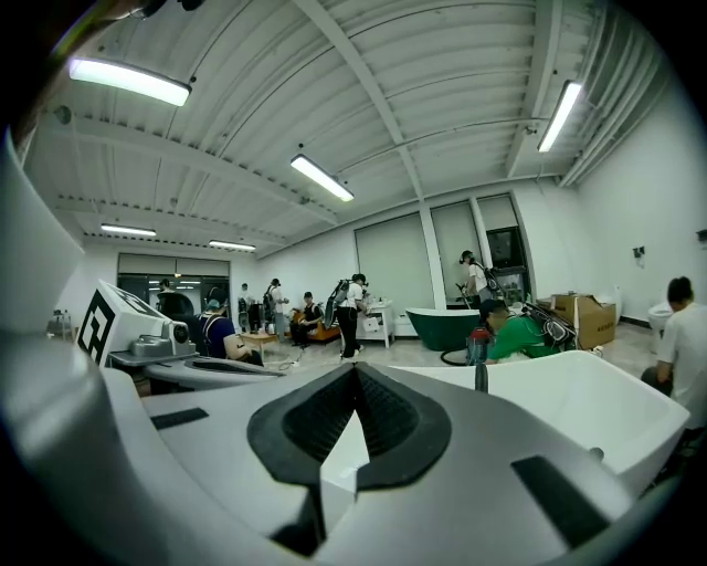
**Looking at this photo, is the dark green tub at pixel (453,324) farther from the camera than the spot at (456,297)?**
No.

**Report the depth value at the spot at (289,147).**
About 1.72 meters from the camera.

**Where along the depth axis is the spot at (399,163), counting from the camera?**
Roughly 2.25 meters from the viewpoint.

